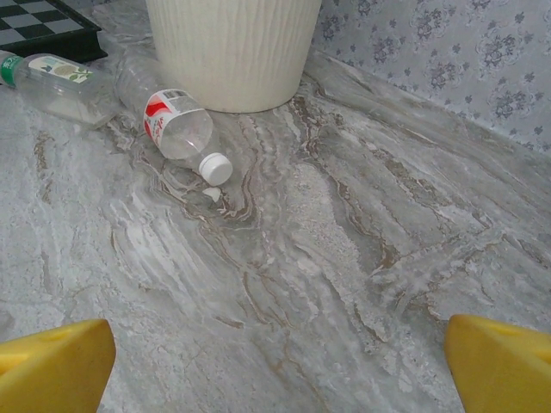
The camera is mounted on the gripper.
Q: how far till the fingertips are even with the bottle at (x=178, y=125)
A. 7.0 in
B. 18.7 in
C. 11.4 in
D. 4.3 in
A: C.
Q: Where does the bottle at (x=178, y=125) sit, left or right, with respect to the gripper?
A. right
B. left
A: B.
Q: With a tolerance of 2 in, is the gripper pointed at the white cap at (x=215, y=168)?
A. Yes
B. No
A: B.
Q: Report the distance the white cap at (x=215, y=168) lies ahead of the fingertips along the gripper's heading.
A. 26.1 in
B. 9.9 in
C. 16.1 in
A: B.
